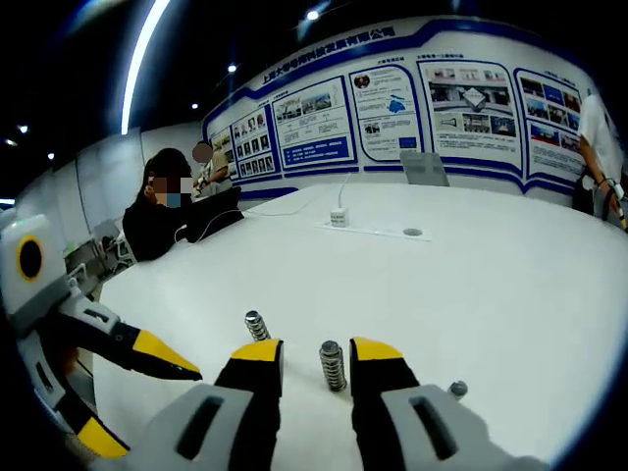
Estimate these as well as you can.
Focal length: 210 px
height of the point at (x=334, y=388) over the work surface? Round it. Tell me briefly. It's 0 cm up.
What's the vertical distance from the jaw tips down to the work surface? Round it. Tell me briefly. The drop is 6 cm.
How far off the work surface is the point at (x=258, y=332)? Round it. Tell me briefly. Its height is 4 cm.
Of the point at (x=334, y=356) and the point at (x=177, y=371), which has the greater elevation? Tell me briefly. The point at (x=177, y=371) is higher.
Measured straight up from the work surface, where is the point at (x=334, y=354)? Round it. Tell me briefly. It's 5 cm up.
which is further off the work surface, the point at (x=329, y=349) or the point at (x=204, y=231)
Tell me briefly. The point at (x=329, y=349) is higher.
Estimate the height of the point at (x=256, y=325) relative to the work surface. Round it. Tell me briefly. Its height is 5 cm.
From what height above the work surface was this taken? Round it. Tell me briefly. It's 17 cm up.
